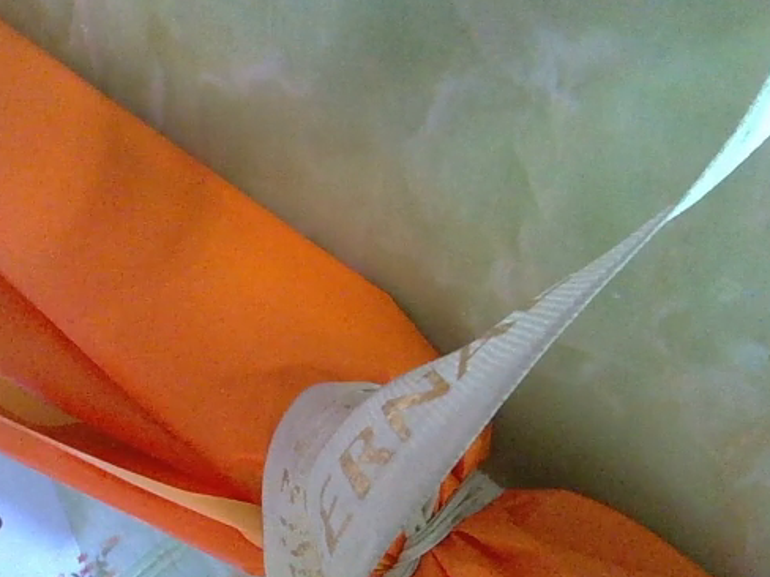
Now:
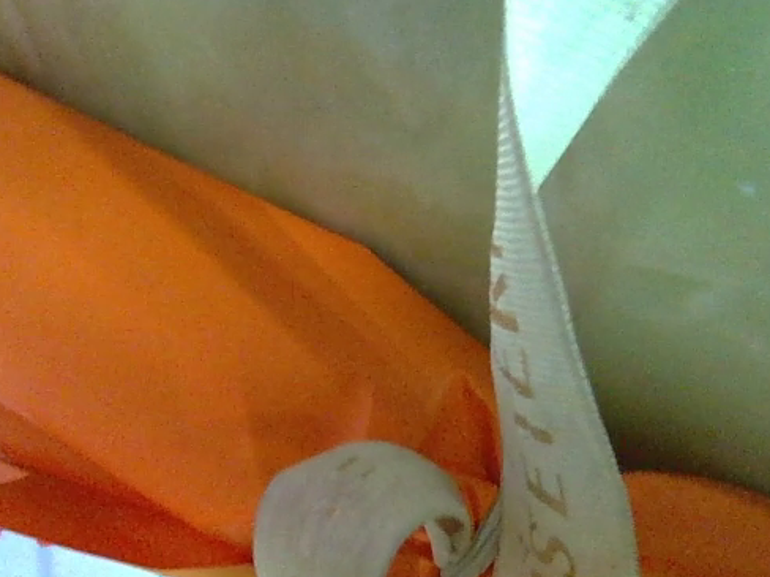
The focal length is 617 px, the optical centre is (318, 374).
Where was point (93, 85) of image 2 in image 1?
[206, 152]
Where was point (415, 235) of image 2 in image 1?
[413, 300]
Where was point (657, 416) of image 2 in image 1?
[551, 458]
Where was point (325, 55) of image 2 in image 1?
[387, 172]
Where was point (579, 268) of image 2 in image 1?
hidden
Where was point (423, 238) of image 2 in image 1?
[418, 303]
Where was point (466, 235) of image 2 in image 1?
[448, 304]
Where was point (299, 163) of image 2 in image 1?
[345, 235]
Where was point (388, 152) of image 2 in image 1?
[411, 239]
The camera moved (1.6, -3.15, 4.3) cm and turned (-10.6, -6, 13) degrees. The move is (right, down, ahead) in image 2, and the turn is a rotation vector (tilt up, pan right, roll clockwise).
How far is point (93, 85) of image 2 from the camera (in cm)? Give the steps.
In image 1: (206, 152)
Lens distortion: small
Corrected for the turn = (206, 152) rotated by (10.6, 6, -13) degrees = (201, 46)
Disparity in x = 201 − 93 = 108 px
Pixels from centre = 201 − 318 = -117 px
Depth = (focal length × move right − pixels from centre × move ahead) ÷ disparity = (617 × 1.6 − (-117) × 4.3) ÷ 108 = (987.2 − (-503.1)) ÷ 108 = 1490.3 ÷ 108 = 13.8 cm
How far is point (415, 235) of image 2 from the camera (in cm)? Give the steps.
In image 1: (413, 300)
Lens distortion: small
Corrected for the turn = (413, 300) rotated by (10.6, 6, -13) degrees = (452, 149)
Disparity in y = 149 − 235 = -86 px
Pixels from centre = 149 − 374 = -225 px
Depth = (focal length × move down − pixels from centre × move ahead) ÷ disparity = (617 × (-3.15) − (-225) × 4.3) ÷ (-86) = (-1943.55 − (-967.5)) ÷ (-86) = -976.05 ÷ (-86) = 11.3 cm
